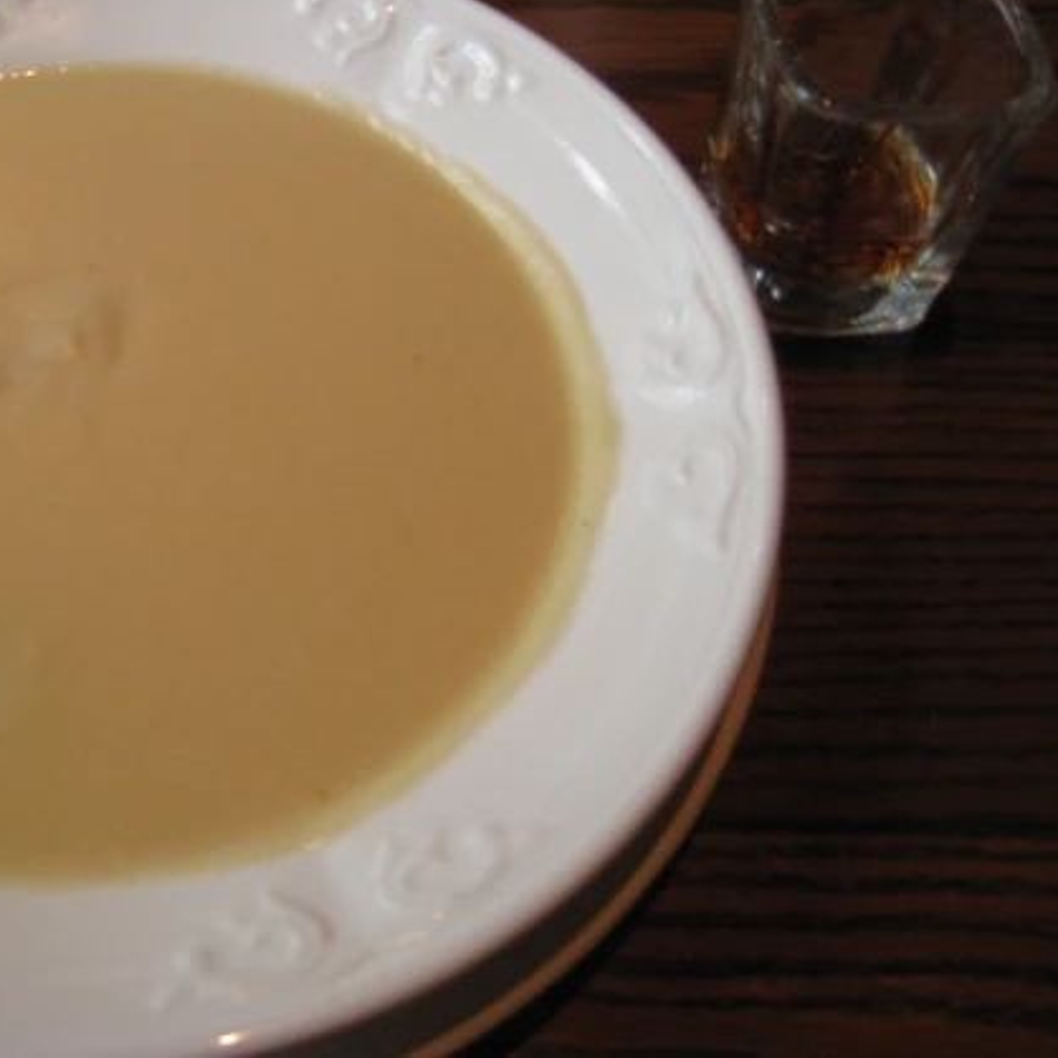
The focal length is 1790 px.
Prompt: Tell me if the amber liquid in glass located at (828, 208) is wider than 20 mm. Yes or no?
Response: yes

